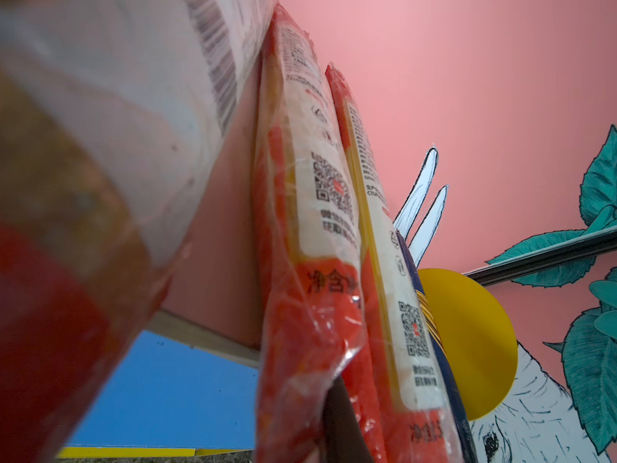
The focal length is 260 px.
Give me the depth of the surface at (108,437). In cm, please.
around 26.0 cm
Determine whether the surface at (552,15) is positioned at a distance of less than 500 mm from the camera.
yes
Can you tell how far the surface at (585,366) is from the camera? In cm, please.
around 50.9 cm
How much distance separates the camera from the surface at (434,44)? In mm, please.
around 297 mm
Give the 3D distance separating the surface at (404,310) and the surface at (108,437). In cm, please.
around 31.3 cm
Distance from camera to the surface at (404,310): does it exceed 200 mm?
no
